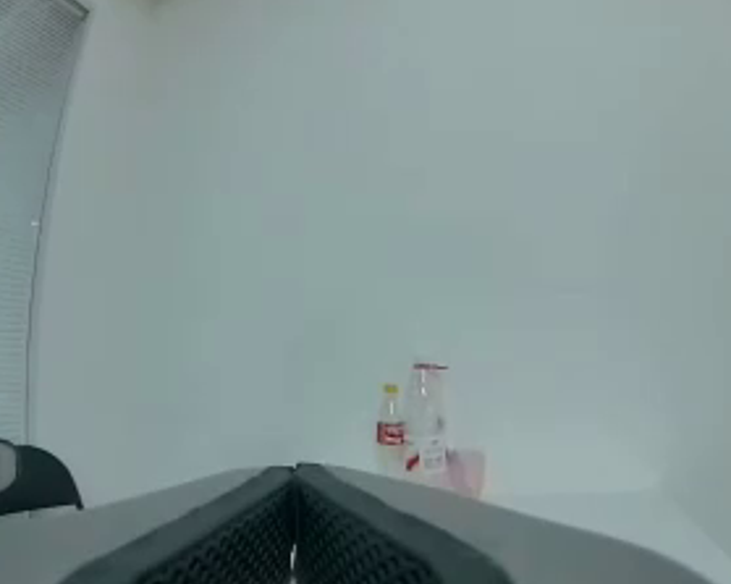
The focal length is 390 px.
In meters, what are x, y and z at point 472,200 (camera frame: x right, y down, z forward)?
(0.244, -0.203, 0.878)

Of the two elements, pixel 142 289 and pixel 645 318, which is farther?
pixel 142 289

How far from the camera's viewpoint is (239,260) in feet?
3.42

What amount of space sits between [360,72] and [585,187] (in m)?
0.65

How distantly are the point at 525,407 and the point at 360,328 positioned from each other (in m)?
0.39

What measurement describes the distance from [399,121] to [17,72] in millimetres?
1231

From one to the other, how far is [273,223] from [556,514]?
0.92 m

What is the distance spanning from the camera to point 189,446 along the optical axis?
1.01m

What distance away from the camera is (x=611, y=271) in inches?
30.61

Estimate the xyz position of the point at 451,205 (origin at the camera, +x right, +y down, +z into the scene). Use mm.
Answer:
(198, -194, 891)

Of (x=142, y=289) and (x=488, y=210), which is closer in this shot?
(x=488, y=210)

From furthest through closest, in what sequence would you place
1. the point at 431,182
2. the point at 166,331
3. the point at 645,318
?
the point at 166,331 > the point at 431,182 > the point at 645,318

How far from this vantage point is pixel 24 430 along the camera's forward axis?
0.89 meters

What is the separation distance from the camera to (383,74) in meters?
0.98

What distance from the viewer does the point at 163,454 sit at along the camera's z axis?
3.398ft

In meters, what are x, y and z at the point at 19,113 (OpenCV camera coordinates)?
(-1.076, -0.564, 0.895)

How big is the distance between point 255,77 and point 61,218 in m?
0.78

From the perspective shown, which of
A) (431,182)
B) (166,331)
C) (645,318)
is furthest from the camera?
(166,331)

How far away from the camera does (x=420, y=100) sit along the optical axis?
945 millimetres

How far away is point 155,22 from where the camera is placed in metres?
1.36

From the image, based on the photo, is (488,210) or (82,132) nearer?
(488,210)

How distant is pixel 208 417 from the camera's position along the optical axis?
1007 millimetres

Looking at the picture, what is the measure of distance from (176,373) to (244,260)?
1.286ft
